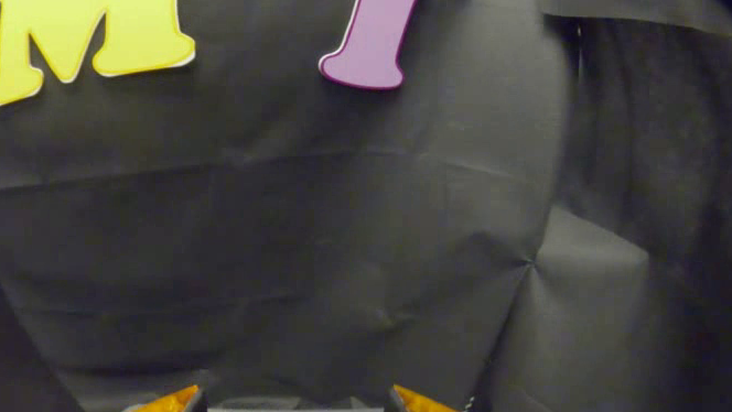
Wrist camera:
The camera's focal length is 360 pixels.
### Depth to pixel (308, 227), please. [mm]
About 621mm

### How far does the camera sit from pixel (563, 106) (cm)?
About 50.6cm

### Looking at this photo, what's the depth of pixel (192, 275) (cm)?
About 58.0cm

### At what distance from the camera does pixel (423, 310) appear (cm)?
About 67.5cm

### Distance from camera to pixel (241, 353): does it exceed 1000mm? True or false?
False

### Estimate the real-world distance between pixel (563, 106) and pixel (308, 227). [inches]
About 20.4in

